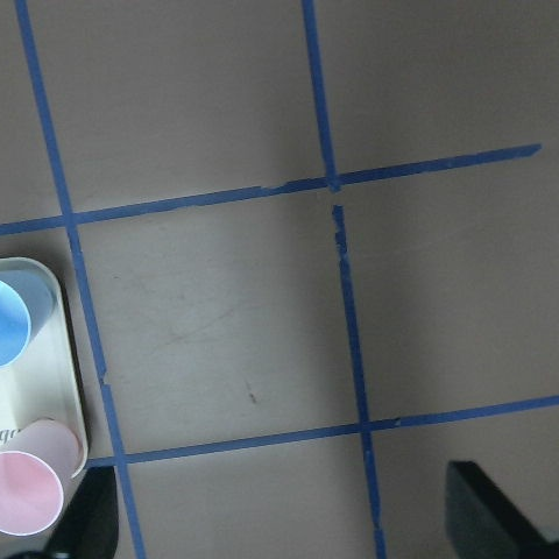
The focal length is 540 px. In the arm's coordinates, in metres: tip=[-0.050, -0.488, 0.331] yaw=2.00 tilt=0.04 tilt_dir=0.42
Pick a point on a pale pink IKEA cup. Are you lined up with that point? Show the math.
Pale pink IKEA cup: pixel (16, 489)
Where the gripper would land: (252, 288)
Offset right in the picture ≈ -0.222 m
Offset up in the picture ≈ -0.177 m
Picture right, in the arm's axes = (cos(yaw), sin(yaw)) = (cos(2.00), sin(2.00)) = (-0.416, 0.909)
Picture up, in the arm's axes = (-sin(yaw), cos(yaw)) = (-0.909, -0.416)
Move = offset right × picture right + offset up × picture up = -0.222 × (-0.416, 0.909) + (-0.177) × (-0.909, -0.416) = (0.253, -0.128) m
Target = tip + move = (-0.050, -0.488) + (0.253, -0.128) = (0.203, -0.616) m
Distance to move = √(0.253² + (-0.128)²) = 0.284 m
Lined up (within 0.02 m)? 0.284 ≥ 0.02, so no
